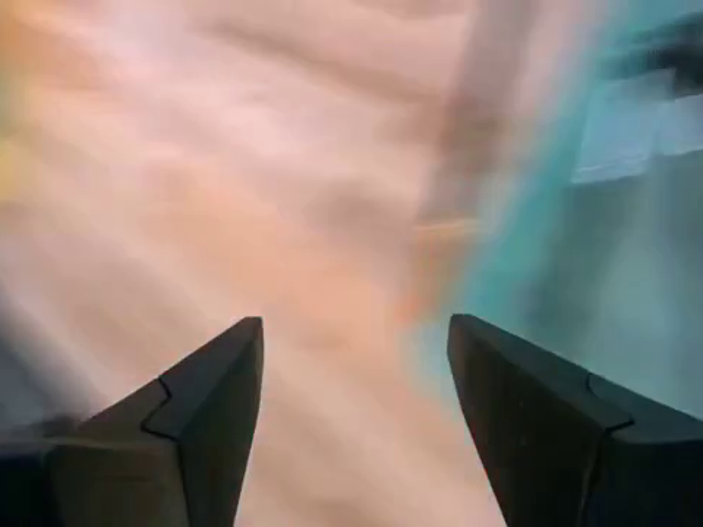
Of the surface at <16, 296> and the surface at <400, 296>, the more distant from the viewpoint is the surface at <16, 296>.
The surface at <547, 331> appears at a camera distance of 8.5 inches.
The picture puts the surface at <413, 25> at a depth of 9.2 inches.
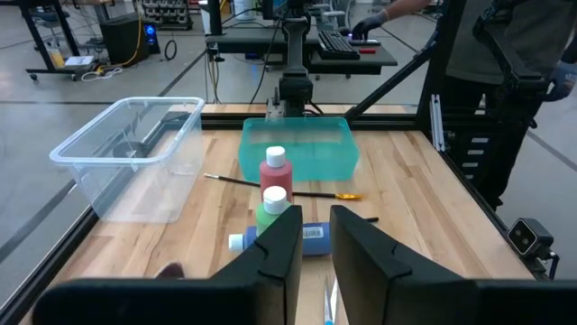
Of the surface at <191, 106> and the surface at <521, 208>, the more distant from the viewpoint is the surface at <521, 208>.
The surface at <374, 94> appears at a camera distance of 30.4 inches.
The picture puts the surface at <243, 221> at a depth of 20.9 inches.
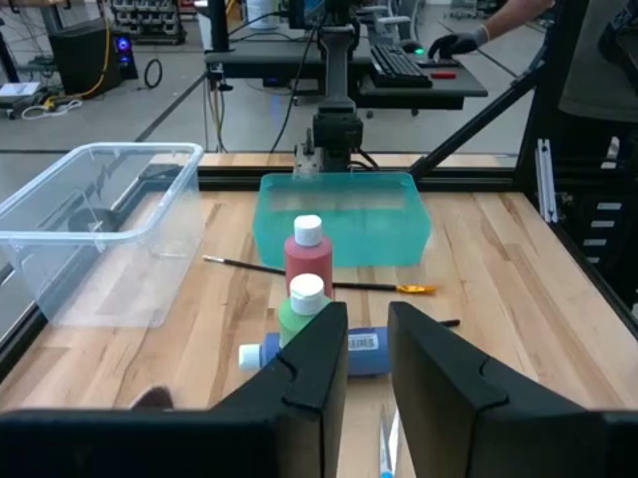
Of the surface at <614, 72> and the surface at <274, 105>, the more distant from the viewpoint is the surface at <274, 105>.
The surface at <215, 77> appears at a camera distance of 49.5 inches.
The picture puts the surface at <394, 418> at a depth of 16.6 inches.
